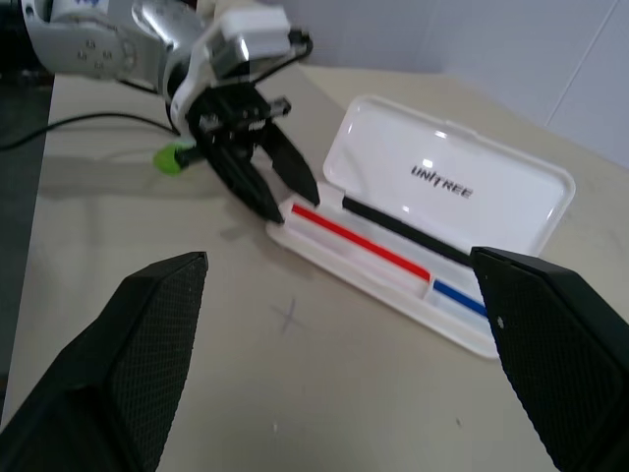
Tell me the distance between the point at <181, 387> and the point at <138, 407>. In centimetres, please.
2.0
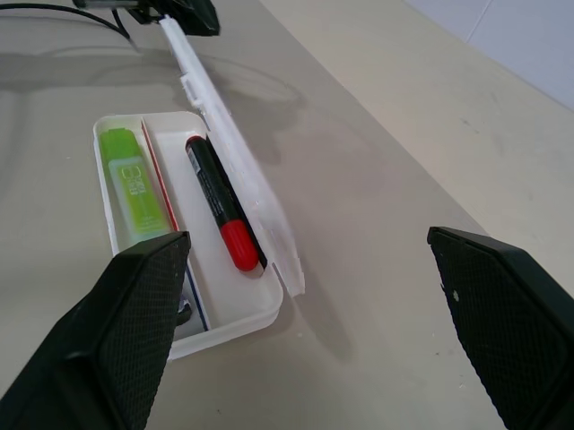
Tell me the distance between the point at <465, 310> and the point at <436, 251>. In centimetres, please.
2.0
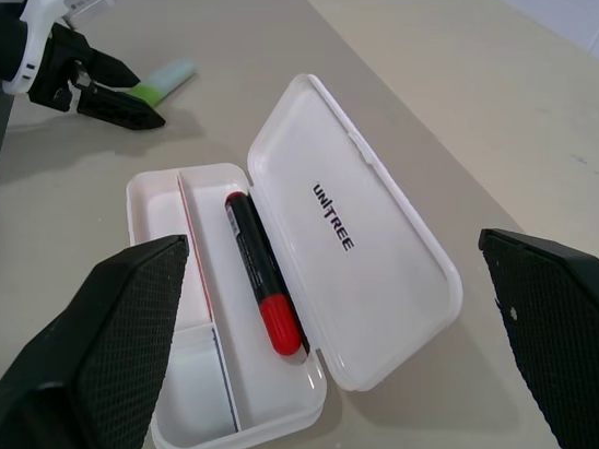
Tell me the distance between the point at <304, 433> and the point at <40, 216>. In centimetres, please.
23.8
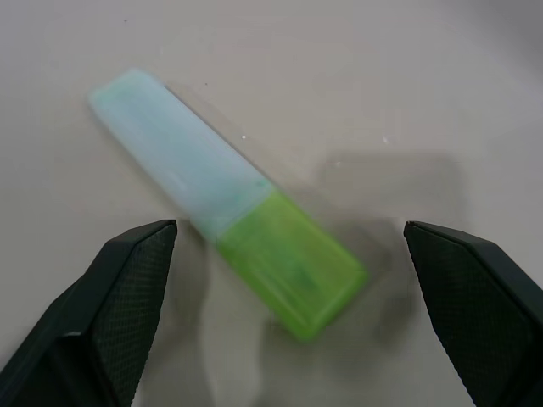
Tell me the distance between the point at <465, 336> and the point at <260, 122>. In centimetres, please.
9.3
